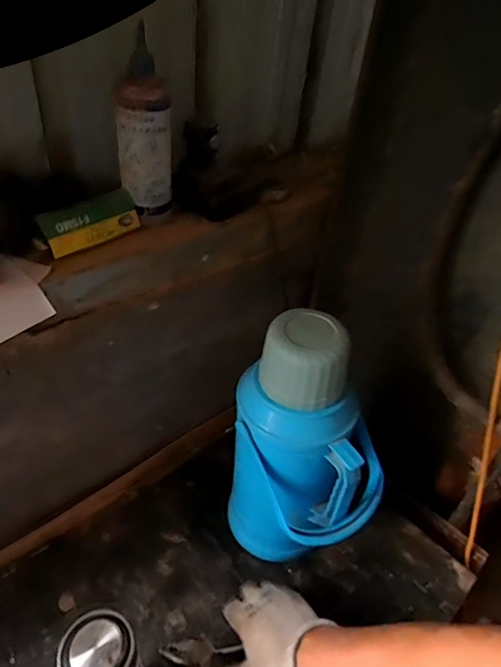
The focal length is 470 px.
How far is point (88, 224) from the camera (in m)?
0.542
